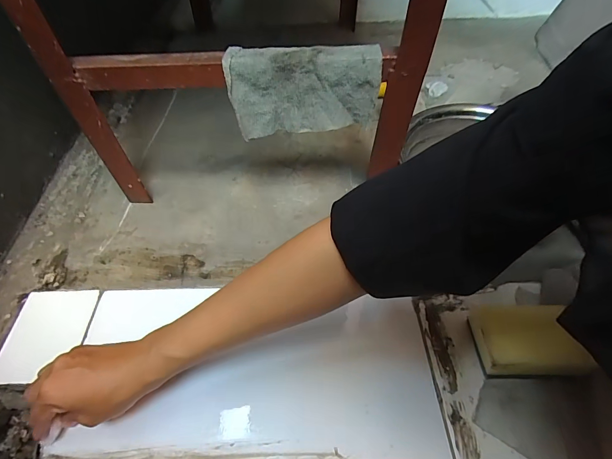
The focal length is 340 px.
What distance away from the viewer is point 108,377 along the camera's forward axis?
0.289 meters

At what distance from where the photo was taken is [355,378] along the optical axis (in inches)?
14.48

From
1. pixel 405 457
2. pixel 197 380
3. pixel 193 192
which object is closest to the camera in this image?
pixel 405 457

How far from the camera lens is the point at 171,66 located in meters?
0.374

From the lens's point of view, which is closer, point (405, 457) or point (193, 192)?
point (405, 457)

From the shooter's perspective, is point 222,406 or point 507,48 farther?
point 507,48

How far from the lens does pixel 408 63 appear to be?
372 mm

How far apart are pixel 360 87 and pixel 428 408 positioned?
0.351m

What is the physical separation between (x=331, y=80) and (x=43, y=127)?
0.511 metres

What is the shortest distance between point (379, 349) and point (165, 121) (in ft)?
1.859

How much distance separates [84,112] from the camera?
0.409 m

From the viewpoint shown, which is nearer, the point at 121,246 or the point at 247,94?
the point at 247,94

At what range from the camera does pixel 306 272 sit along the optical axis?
0.877ft

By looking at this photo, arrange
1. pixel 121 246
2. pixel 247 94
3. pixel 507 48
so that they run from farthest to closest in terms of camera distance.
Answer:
1. pixel 507 48
2. pixel 121 246
3. pixel 247 94

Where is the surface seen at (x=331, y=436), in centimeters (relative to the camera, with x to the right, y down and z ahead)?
(2.5, 20.3, 33.2)

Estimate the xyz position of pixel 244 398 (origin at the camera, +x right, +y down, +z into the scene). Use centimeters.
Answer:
(-6.5, 17.6, 35.0)

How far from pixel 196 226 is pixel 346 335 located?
10.62 inches

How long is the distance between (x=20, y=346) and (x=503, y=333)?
0.547 meters

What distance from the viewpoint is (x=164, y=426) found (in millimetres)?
333

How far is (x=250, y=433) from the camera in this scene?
0.331m

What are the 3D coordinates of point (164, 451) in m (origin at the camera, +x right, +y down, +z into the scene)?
(-0.138, 0.215, 0.320)

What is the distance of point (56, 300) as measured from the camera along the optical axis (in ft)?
1.400

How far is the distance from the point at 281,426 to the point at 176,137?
0.527m
